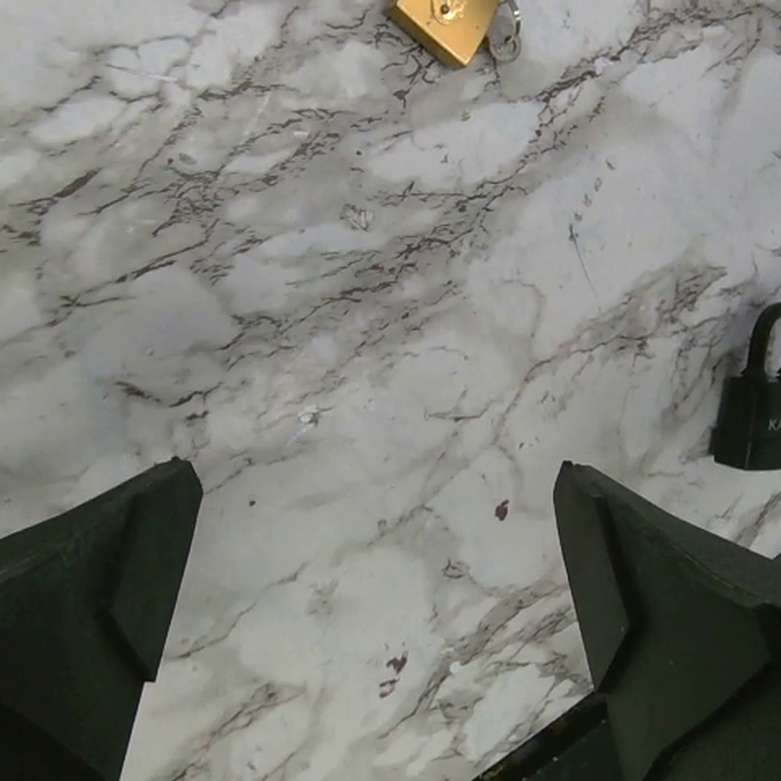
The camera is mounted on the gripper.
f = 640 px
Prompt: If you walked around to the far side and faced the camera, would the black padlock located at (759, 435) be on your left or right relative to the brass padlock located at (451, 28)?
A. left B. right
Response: A.

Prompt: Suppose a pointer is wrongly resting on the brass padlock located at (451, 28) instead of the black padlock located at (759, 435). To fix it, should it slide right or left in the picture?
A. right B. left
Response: A.

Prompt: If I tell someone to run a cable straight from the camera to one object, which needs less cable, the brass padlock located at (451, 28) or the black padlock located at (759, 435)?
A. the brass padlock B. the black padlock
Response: A.

